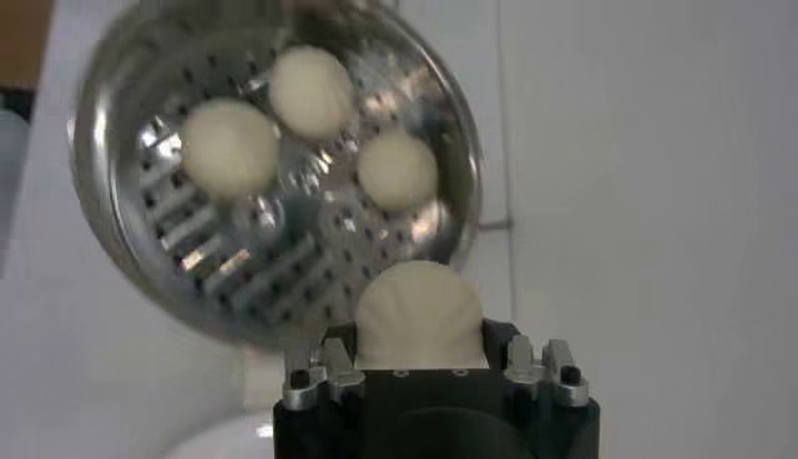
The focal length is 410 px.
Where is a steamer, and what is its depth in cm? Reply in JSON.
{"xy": [268, 162], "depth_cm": 33.1}
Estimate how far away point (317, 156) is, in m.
0.385
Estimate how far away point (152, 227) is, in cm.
31.7
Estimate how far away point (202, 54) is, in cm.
35.6
